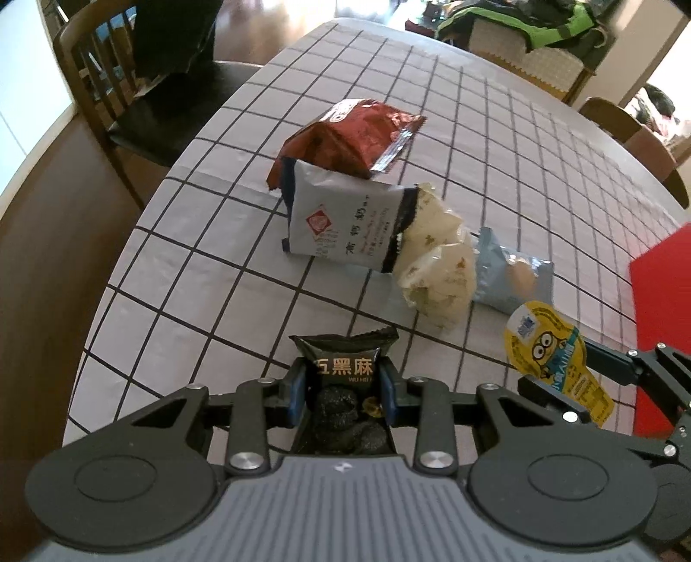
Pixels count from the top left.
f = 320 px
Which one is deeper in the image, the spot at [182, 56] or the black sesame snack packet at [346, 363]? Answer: the spot at [182, 56]
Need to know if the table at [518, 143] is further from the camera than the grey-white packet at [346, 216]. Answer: yes
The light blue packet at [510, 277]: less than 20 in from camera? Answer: yes
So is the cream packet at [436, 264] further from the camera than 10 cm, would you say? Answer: yes
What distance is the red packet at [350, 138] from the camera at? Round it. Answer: 17 cm
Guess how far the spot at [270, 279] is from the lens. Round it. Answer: 20 cm
